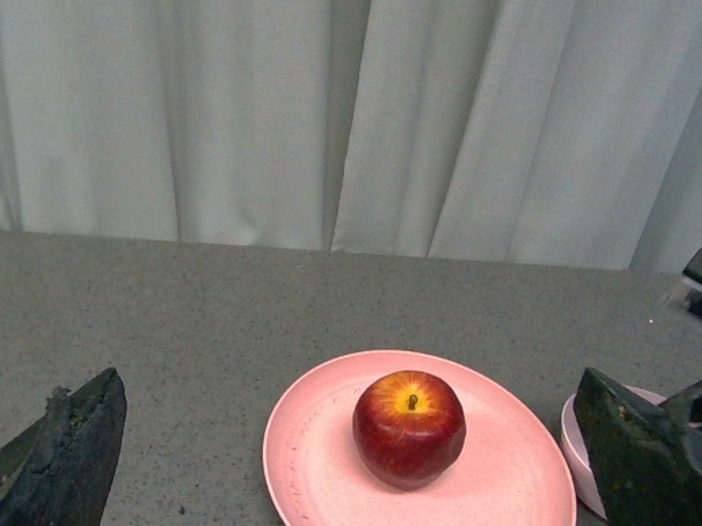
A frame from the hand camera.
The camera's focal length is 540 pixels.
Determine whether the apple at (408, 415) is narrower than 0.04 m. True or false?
False.

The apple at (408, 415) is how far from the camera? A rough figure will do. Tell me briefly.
Around 0.37 m.

